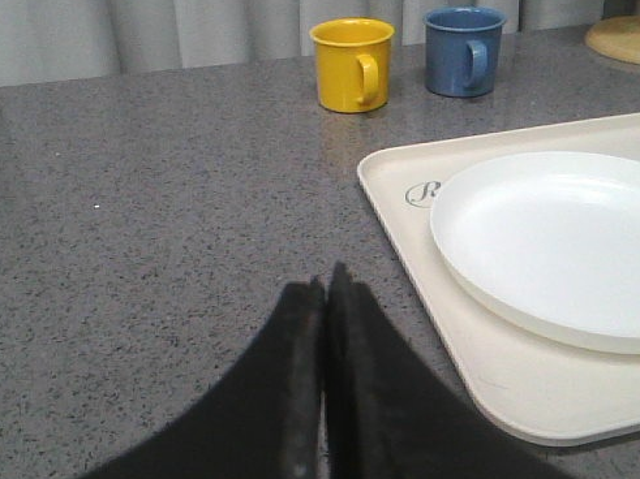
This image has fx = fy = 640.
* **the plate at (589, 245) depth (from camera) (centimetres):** 39.1
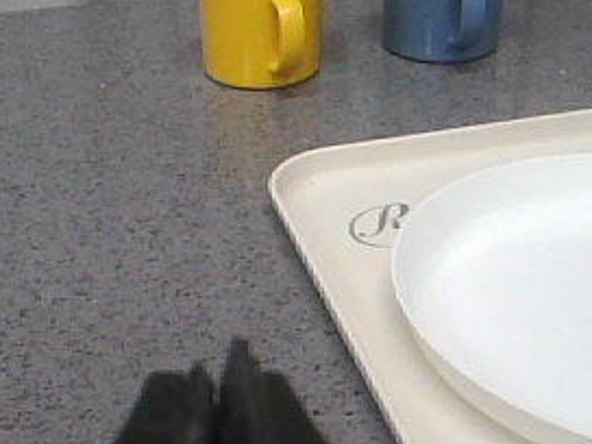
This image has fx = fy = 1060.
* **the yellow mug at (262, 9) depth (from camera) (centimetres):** 56.1
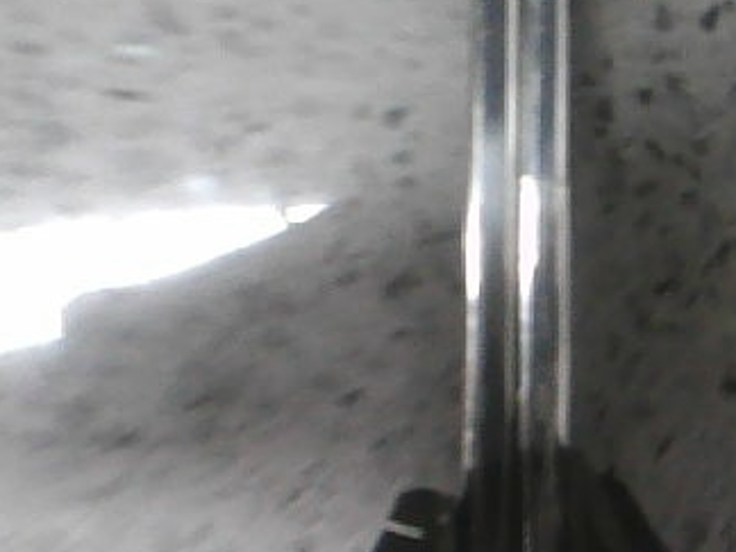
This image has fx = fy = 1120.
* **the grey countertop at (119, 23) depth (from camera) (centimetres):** 11.8
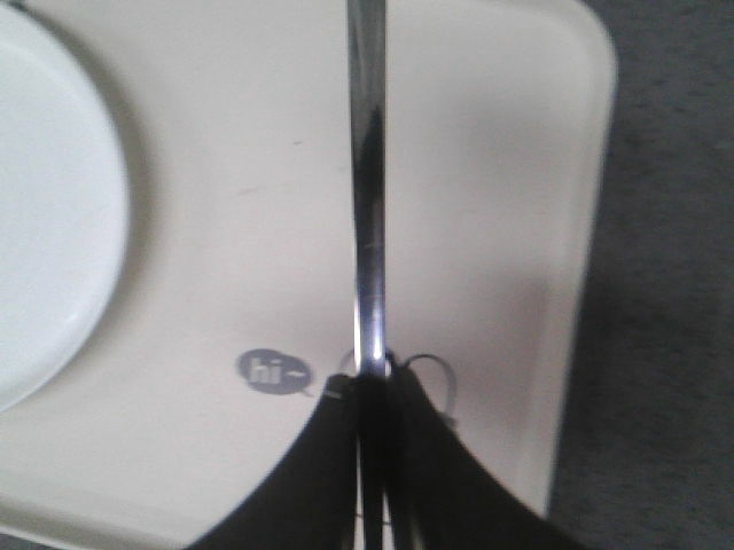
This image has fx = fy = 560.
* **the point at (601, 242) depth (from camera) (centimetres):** 23.4
